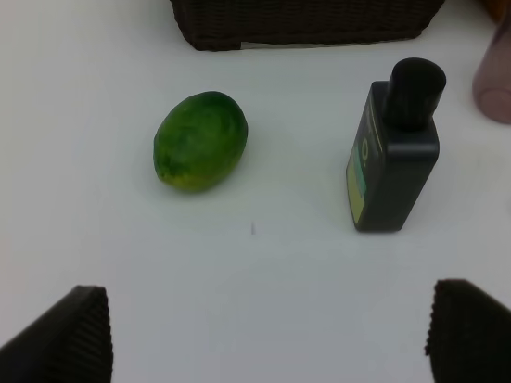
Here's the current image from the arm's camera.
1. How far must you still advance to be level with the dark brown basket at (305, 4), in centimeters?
39.7 centimeters
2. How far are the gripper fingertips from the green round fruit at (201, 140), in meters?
0.275 meters
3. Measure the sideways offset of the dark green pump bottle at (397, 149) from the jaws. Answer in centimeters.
8.5 centimeters to the right
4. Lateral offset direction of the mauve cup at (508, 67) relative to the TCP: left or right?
Right
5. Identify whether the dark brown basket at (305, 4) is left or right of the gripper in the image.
Right
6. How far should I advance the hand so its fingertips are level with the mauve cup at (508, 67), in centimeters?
35.0 centimeters
